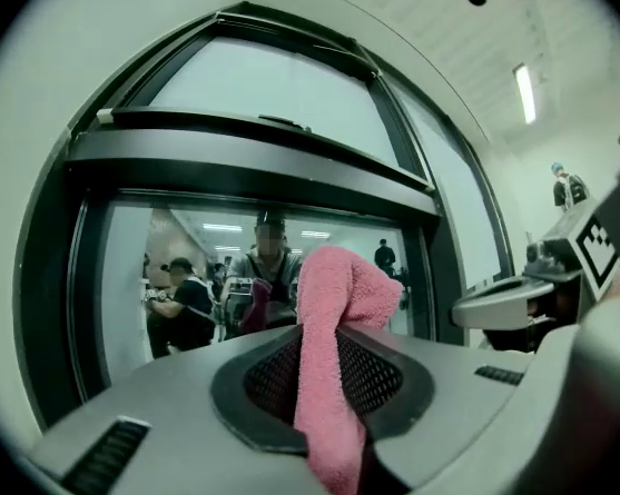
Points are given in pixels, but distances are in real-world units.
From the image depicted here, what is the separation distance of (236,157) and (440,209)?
584mm

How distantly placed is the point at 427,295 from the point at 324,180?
507mm

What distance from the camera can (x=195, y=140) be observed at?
0.637ft

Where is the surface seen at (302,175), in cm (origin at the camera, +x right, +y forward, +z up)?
(-1.3, 25.6, 11.6)

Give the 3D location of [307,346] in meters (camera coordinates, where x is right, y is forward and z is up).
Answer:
(-0.002, 0.088, -0.056)

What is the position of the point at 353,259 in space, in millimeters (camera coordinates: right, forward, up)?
(28, 107, -8)

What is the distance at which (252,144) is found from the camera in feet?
0.757

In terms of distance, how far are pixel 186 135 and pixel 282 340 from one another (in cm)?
29.4

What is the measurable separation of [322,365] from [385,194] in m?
0.349

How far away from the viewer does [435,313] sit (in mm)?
453

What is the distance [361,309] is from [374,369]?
1.75 inches

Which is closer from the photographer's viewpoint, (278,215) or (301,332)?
(301,332)

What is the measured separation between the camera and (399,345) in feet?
0.205

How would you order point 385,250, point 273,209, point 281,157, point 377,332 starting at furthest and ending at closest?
point 385,250
point 273,209
point 281,157
point 377,332

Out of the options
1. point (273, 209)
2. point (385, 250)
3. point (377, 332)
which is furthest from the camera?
point (385, 250)

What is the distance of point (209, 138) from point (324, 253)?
25.0cm

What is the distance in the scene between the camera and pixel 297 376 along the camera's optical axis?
0.294ft

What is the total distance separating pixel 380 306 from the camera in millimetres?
104

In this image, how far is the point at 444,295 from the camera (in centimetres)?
43.6

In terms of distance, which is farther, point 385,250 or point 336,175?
point 385,250

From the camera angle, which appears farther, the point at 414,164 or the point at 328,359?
the point at 414,164

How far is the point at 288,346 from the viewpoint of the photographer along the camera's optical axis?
0.256 feet

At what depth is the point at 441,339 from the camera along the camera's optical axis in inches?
16.53
